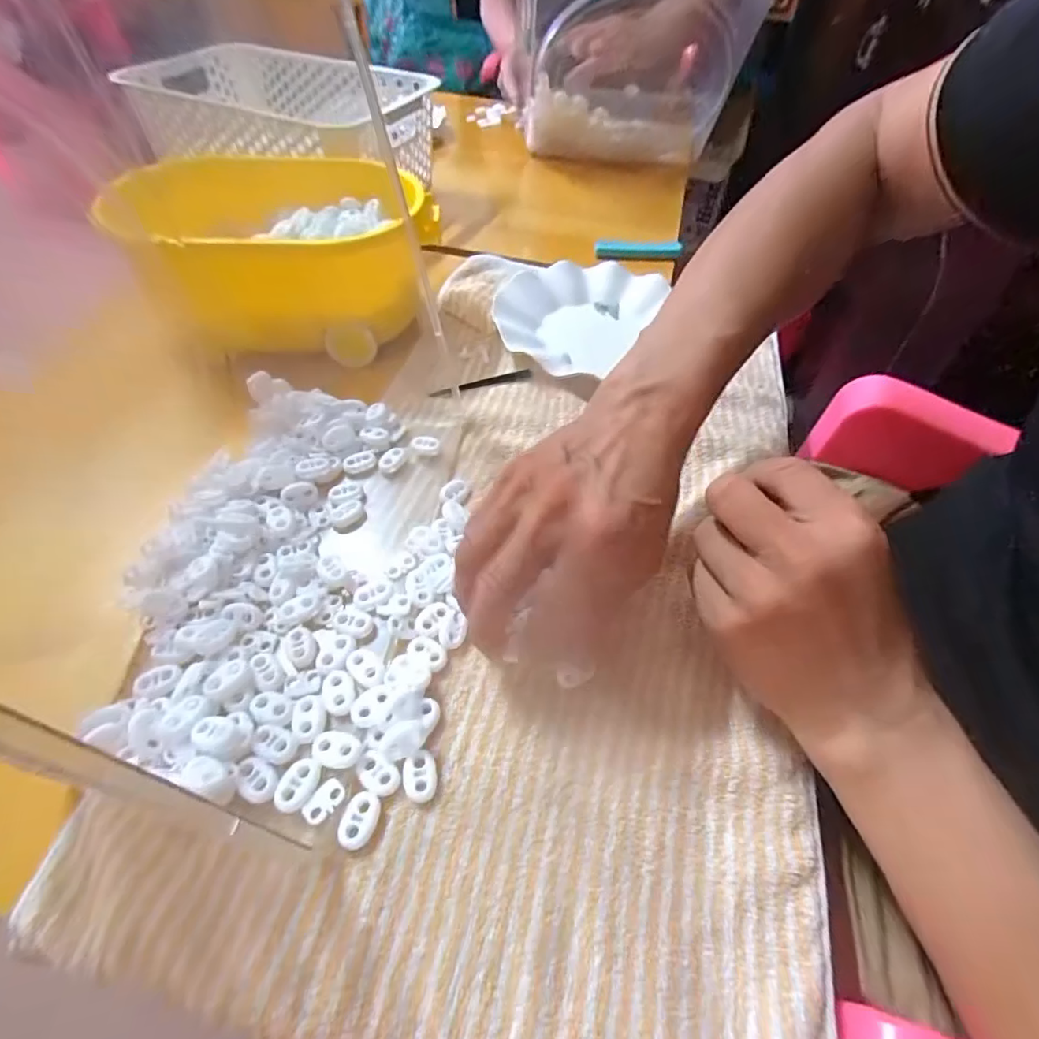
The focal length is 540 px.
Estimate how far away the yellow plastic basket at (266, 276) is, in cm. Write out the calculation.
Opposite edges: (94, 219), (405, 228)
True size ~ 25.6 cm
Apparent size = sqrt((405 - 94)**2 + (228 - 219)**2) = 311 px
Distance from the camera = focal length * true size / apparent size = 540 * 25.6 / 311 = 44.5 cm
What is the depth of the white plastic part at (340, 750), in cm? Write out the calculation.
Opposite edges: (311, 749), (363, 749)
True size ~ 2.4 cm
Apparent size = 363 - 311 = 52 px
Distance from the camera = focal length * true size / apparent size = 540 * 2.4 / 52 = 24.9 cm
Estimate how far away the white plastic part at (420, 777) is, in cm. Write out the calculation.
Opposite edges: (422, 750), (422, 804)
True size ~ 2.5 cm
Apparent size = 804 - 750 = 54 px
Distance from the camera = focal length * true size / apparent size = 540 * 2.5 / 54 = 25.0 cm
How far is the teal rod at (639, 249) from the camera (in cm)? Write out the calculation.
Opposite edges: (594, 250), (684, 250)
True size ~ 10.1 cm
Apparent size = 684 - 594 = 90 px
Distance from the camera = focal length * true size / apparent size = 540 * 10.1 / 90 = 60.6 cm
